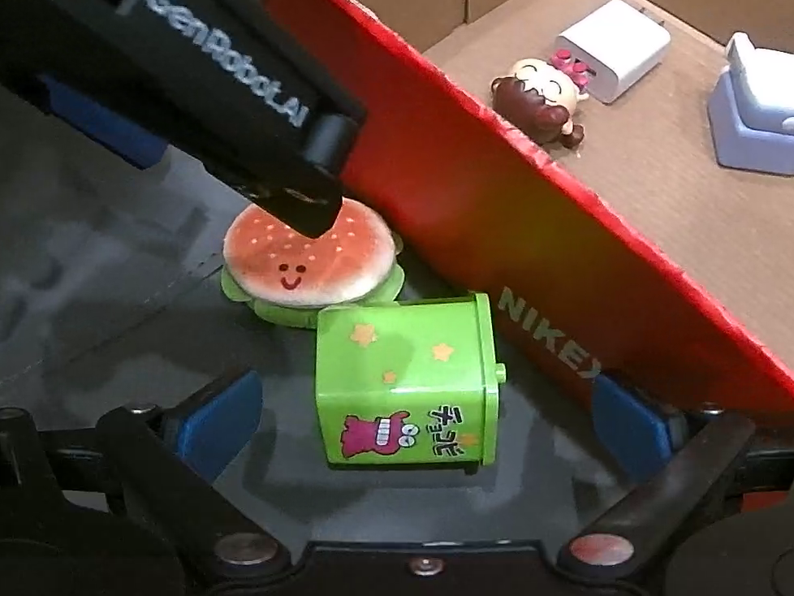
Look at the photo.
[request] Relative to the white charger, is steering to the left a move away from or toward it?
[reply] away from
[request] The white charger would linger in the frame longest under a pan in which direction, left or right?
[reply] right
